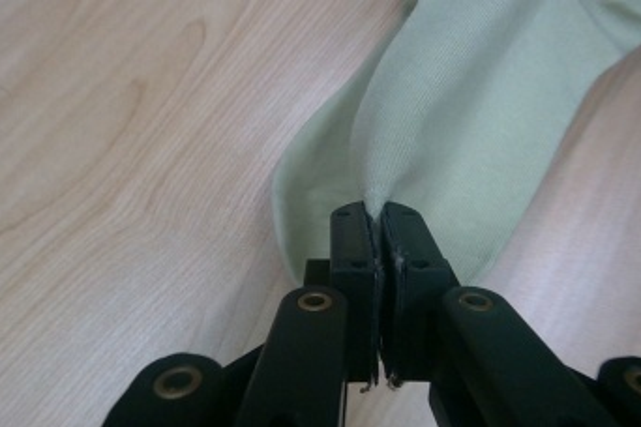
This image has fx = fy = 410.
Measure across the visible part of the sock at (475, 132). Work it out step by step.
Actual size ~ 9.2 cm
Edges: (370, 58), (540, 178)
Size in the image = sqrt((540 - 370)**2 + (178 - 58)**2) = 208 px
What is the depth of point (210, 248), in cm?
16.5
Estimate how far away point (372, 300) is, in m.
0.08
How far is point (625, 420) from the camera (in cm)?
5.4
